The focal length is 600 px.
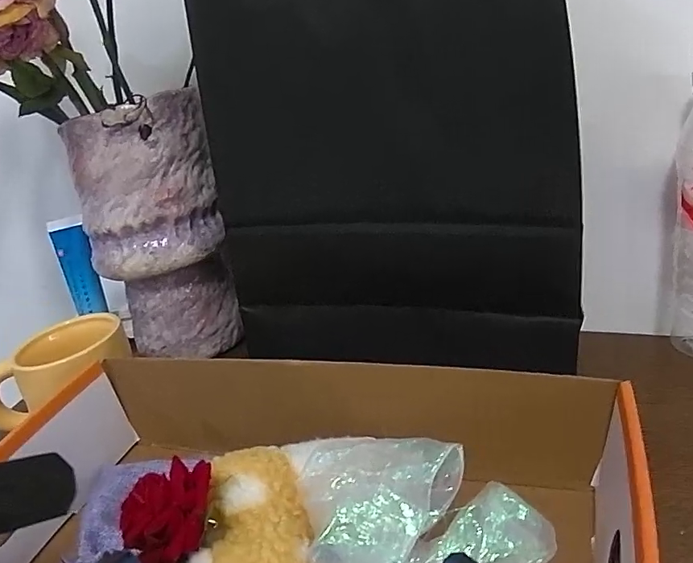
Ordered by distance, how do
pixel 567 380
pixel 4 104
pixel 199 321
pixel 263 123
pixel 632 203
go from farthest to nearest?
pixel 4 104 → pixel 199 321 → pixel 632 203 → pixel 263 123 → pixel 567 380

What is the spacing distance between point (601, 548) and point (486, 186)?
8.61 inches

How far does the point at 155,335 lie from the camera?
1.688ft

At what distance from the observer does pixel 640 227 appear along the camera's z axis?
46.1 cm

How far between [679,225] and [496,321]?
176 mm

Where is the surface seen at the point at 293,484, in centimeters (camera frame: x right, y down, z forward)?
(-2.4, 9.4, 26.5)

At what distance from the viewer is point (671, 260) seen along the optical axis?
46.1 centimetres

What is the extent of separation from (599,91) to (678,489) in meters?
0.303

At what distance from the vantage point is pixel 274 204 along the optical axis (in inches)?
16.57

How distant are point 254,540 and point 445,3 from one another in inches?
12.28

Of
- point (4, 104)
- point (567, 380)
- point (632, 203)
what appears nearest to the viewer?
point (567, 380)

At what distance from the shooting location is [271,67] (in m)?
0.386

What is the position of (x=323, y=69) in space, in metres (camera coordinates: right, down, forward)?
(-0.012, -0.140, 0.374)

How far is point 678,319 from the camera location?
43.3cm

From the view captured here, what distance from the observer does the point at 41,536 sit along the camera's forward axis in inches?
11.96

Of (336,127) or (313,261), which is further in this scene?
(313,261)

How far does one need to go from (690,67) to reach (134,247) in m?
0.473

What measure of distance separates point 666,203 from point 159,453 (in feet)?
1.449

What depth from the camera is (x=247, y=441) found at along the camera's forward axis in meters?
0.369

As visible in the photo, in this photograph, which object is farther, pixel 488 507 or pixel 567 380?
pixel 567 380

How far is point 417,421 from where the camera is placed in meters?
0.326

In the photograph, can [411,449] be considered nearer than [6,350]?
Yes

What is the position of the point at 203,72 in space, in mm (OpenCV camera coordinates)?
(-97, -154, 404)
